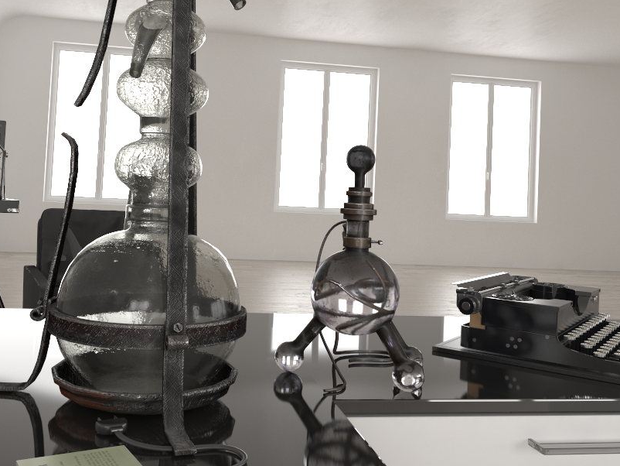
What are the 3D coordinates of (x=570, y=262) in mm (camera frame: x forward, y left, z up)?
(13000, -4798, -515)

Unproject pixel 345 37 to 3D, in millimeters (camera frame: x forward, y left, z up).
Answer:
(11313, -611, 3288)

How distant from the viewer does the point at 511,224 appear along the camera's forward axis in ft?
41.7

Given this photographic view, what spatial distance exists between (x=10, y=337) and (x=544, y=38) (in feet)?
36.7

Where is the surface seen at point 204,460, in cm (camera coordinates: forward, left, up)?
(63, 9, -20)

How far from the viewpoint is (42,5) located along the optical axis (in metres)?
9.94

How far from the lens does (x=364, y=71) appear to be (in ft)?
39.5

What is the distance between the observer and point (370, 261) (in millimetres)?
899

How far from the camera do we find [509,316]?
3.57 feet

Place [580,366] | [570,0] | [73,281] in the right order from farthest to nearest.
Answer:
[570,0]
[580,366]
[73,281]

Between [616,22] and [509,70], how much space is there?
2845 mm

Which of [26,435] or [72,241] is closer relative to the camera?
[26,435]

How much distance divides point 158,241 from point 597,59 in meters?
13.2

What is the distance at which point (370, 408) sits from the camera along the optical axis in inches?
33.3

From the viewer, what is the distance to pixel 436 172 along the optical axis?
12325mm

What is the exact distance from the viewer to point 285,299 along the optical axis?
7.48m

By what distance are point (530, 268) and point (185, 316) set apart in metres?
12.8

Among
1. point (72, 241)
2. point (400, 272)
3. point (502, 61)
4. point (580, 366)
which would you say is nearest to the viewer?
point (580, 366)

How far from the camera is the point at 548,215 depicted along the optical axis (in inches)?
506

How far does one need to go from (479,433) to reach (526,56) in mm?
12497

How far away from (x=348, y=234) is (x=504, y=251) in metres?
12.3

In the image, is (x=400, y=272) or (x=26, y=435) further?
(x=400, y=272)

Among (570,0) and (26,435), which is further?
(570,0)
